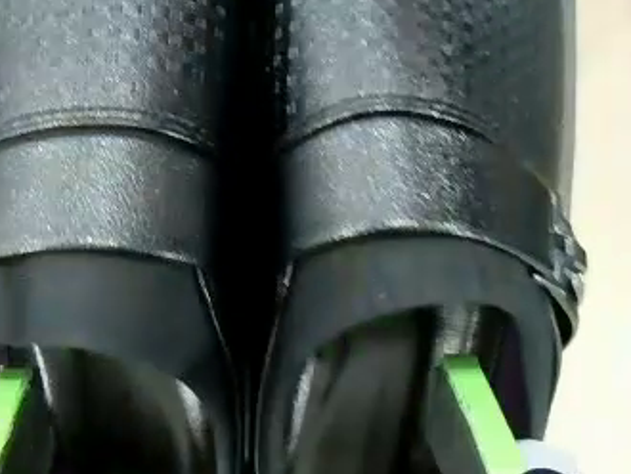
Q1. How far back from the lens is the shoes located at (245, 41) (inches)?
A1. Approximately 5.7 inches.

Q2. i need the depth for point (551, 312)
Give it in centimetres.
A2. Approximately 12.5 centimetres.

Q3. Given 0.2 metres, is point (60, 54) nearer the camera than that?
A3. Yes.

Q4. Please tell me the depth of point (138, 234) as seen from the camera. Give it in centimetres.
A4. Approximately 11.7 centimetres.

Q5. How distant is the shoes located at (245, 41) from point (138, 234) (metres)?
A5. Approximately 0.052 metres.

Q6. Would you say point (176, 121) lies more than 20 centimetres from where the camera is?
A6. No.

